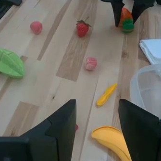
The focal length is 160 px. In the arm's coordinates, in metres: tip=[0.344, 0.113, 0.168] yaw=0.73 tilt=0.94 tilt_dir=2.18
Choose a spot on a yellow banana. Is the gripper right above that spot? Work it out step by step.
Yellow banana: at (111, 137)
Going straight down, the gripper lands at: (71, 148)
Error right in the image ~ 0.064 m
Error up in the image ~ 0.014 m
Image right, in the arm's axes = (cos(yaw), sin(yaw)) = (cos(0.73), sin(0.73)) = (0.745, 0.667)
Image up, in the arm's axes = (-sin(yaw), cos(yaw)) = (-0.667, 0.745)
Move = error right * image right + error up * image up = 0.064 * (0.745, 0.667) + 0.014 * (-0.667, 0.745) = (0.038, 0.053) m
Target = tip + move = (0.344, 0.113) + (0.038, 0.053) = (0.382, 0.166) m
Distance to move = sqrt(0.038**2 + 0.053**2) = 0.065 m
Lined up (within 0.02 m)? 0.065 >= 0.02, so no
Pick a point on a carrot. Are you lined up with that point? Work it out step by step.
Carrot: at (125, 17)
Going straight down, the gripper lands at: (71, 148)
Error right in the image ~ 0.133 m
Error up in the image ~ 0.332 m
Image right, in the arm's axes = (cos(yaw), sin(yaw)) = (cos(0.73), sin(0.73)) = (0.745, 0.667)
Image up, in the arm's axes = (-sin(yaw), cos(yaw)) = (-0.667, 0.745)
Move = error right * image right + error up * image up = 0.133 * (0.745, 0.667) + 0.332 * (-0.667, 0.745) = (-0.122, 0.336) m
Target = tip + move = (0.344, 0.113) + (-0.122, 0.336) = (0.222, 0.449) m
Distance to move = sqrt((-0.122)**2 + 0.336**2) = 0.357 m
Lined up (within 0.02 m)? 0.357 >= 0.02, so no
